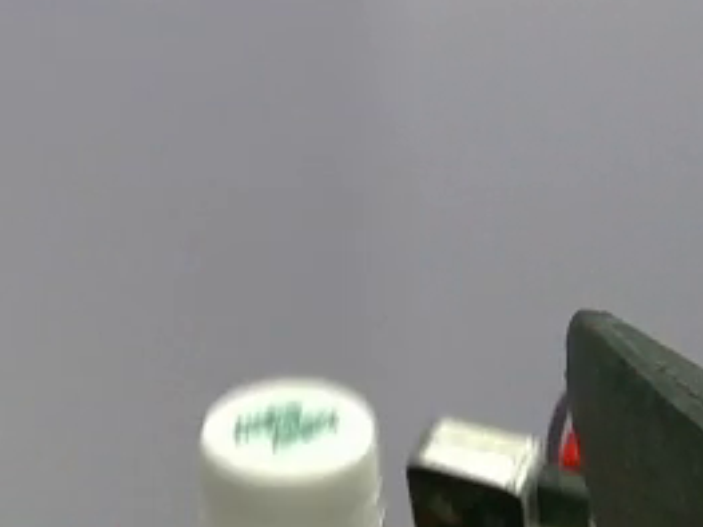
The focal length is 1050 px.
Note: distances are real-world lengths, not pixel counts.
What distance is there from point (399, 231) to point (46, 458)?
0.34 m

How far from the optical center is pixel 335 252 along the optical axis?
2.561ft

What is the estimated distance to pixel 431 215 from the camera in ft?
2.50

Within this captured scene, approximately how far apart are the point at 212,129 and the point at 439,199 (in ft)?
0.60

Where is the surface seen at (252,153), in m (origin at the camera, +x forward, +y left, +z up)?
(0.789, 0.076, 0.083)

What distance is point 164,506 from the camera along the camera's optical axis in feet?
2.71

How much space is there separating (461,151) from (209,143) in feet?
0.63

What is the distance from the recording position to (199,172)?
2.623 ft

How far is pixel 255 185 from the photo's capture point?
0.79 meters

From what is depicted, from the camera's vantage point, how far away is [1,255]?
33.09 inches

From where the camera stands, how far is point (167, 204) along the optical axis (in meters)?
0.81

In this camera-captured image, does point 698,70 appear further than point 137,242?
No

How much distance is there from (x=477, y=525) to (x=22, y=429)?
1.928 ft

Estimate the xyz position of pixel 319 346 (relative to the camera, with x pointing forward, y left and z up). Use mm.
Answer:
(789, 25, -61)

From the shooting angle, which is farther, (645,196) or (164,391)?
(164,391)

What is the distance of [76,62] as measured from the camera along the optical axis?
2.671ft

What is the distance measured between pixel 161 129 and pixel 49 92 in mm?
102

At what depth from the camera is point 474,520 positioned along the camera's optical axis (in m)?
0.35

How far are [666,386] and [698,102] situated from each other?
25.50 inches

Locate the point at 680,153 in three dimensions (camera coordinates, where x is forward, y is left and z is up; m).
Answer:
(0.723, -0.224, 0.076)
